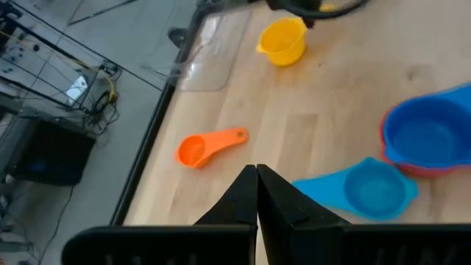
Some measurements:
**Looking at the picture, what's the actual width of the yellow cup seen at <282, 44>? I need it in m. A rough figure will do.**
0.08 metres

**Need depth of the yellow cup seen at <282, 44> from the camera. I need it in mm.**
431 millimetres

